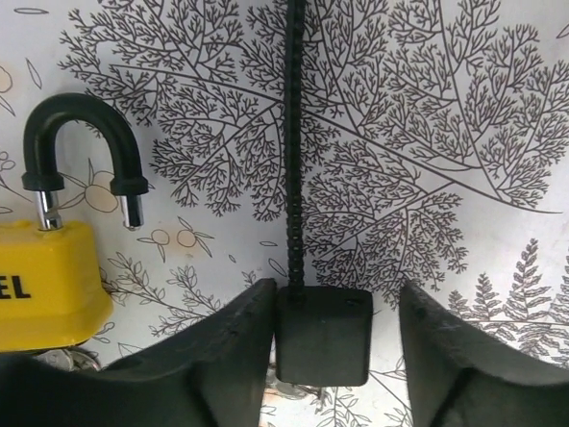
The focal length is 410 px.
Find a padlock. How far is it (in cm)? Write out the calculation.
Pixel: (20, 298)
Opposite edges: (39, 104), (39, 350)
Size in pixels = 350 - 104 = 246 px
True size ≈ 7.3 cm
Depth = focal length * true size / size in pixels = 410 * 7.3 / 246 = 12.2 cm
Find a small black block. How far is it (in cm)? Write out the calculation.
Pixel: (320, 329)
Opposite edges: (323, 287), (323, 387)
Size in pixels = 387 - 287 = 100 px
True size ≈ 3.5 cm
Depth = focal length * true size / size in pixels = 410 * 3.5 / 100 = 14.3 cm
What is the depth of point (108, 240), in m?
0.143
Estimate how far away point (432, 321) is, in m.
0.101
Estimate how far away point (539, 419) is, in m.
0.048
